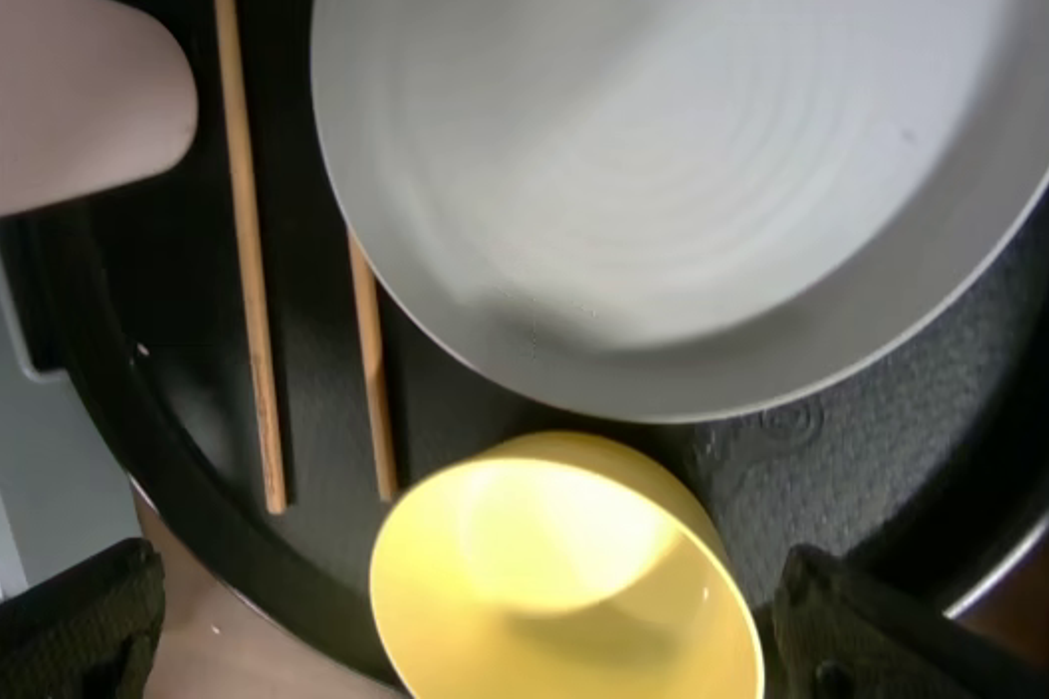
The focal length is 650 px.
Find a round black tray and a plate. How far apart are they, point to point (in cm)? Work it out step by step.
Round black tray: pixel (128, 251), depth ≈ 27.2 cm
Plate: pixel (685, 180), depth ≈ 18.0 cm
Gap across the image ≈ 20.4 cm
Depth gap = 27.2 − 18.0 = 9.2 cm
Total distance = √(gap across the image² + depth gap²) = √(20.4² + 9.2²) = 22.4 cm
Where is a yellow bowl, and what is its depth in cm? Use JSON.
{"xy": [554, 590], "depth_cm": 23.7}
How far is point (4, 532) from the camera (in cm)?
27.3
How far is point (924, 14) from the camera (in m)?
0.149
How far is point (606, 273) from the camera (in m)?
0.196
